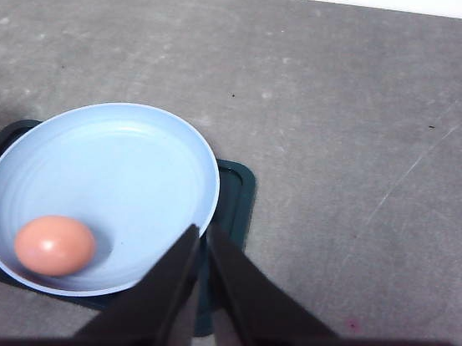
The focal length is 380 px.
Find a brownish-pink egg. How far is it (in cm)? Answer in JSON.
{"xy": [54, 245], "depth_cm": 27.2}
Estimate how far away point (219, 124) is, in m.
0.430
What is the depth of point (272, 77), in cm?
49.6
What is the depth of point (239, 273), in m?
0.088
